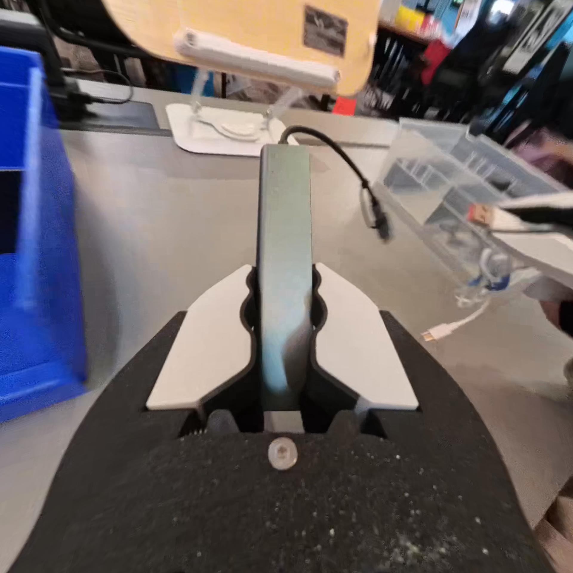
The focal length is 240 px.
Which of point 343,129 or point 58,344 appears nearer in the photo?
point 58,344

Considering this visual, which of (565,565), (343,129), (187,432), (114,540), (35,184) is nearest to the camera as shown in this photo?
(114,540)

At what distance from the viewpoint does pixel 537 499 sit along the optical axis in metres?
0.200

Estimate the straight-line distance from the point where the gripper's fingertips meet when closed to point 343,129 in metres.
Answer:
0.609

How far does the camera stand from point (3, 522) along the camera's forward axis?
0.125 m

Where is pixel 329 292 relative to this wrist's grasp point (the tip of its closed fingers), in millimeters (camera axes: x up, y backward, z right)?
(-13, 41, 20)

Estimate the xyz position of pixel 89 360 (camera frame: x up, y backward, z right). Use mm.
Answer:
(-54, -178, -145)

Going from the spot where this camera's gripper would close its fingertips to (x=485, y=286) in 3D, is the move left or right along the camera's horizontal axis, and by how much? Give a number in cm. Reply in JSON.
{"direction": "right", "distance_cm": 26.4}

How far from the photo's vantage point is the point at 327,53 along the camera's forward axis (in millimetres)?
335

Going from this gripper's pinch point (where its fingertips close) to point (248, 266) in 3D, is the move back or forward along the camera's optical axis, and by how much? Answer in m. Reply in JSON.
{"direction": "back", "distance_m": 0.021}

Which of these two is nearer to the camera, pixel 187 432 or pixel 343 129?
pixel 187 432

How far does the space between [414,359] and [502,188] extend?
56.4 centimetres

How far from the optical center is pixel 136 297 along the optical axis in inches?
8.44

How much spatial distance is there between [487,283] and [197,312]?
379 millimetres

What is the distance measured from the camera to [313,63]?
1.031ft

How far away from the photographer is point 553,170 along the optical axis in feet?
4.579

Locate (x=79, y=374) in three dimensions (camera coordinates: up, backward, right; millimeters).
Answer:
(-55, -150, -129)

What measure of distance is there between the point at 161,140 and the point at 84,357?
34.2cm

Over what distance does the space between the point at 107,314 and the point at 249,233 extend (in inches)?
6.58

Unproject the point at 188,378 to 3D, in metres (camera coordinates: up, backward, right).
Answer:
(-0.026, -0.068, -0.028)

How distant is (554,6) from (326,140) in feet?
5.799

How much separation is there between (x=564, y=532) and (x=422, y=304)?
22.1cm

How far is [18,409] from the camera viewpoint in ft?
0.420

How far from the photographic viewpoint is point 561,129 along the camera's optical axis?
1.371 m

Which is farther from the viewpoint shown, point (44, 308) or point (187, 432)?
point (44, 308)

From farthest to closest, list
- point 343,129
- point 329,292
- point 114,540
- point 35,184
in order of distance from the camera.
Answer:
point 343,129 → point 35,184 → point 329,292 → point 114,540

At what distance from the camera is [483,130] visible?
4013 mm
